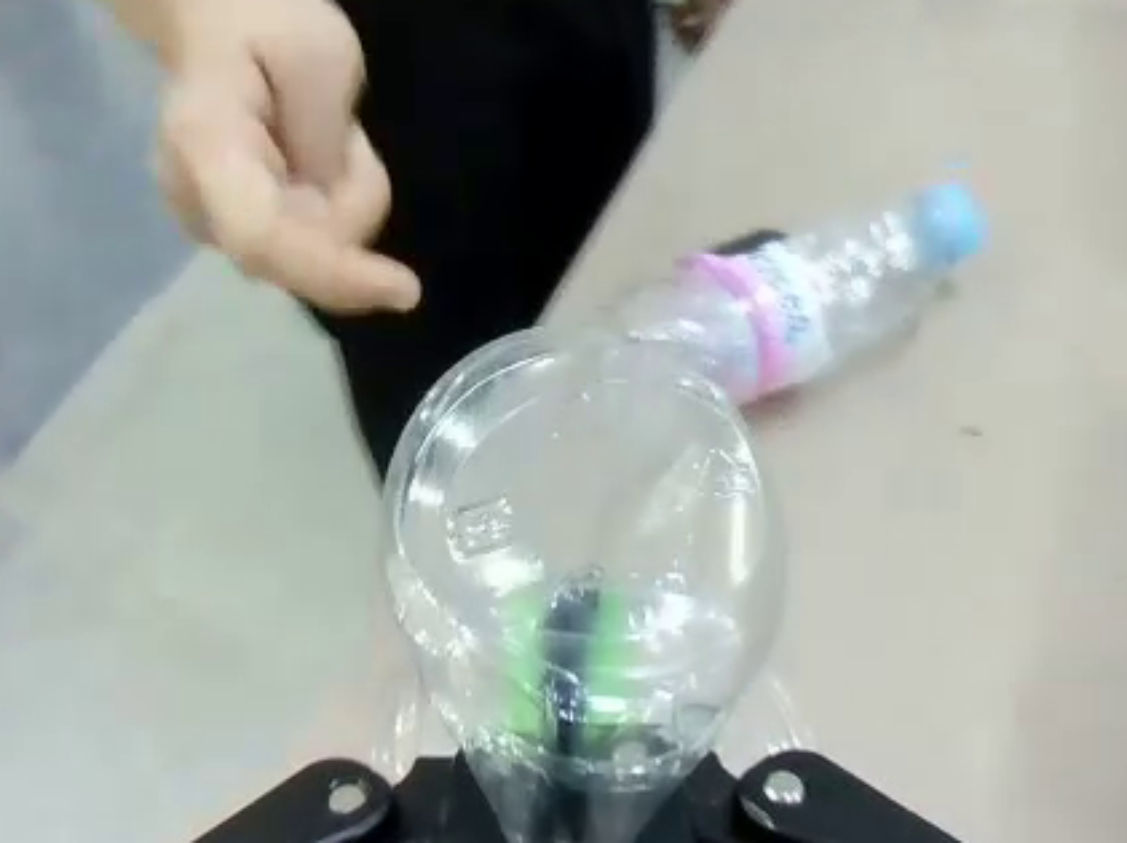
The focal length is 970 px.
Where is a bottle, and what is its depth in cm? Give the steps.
Position in the image: (772, 309)
Edge pixels: (789, 237), (837, 368)
Span in the image = √((837 − 789)² + (368 − 237)²) = 140 px
Physical span ≈ 5.0 cm
Depth = focal length × physical span / span in the image = 970 × 5.0 / 140 = 34.6 cm
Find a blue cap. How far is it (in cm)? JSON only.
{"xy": [948, 215], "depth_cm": 35.0}
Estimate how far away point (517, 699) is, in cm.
10.4
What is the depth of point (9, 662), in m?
1.298
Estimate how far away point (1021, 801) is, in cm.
24.9
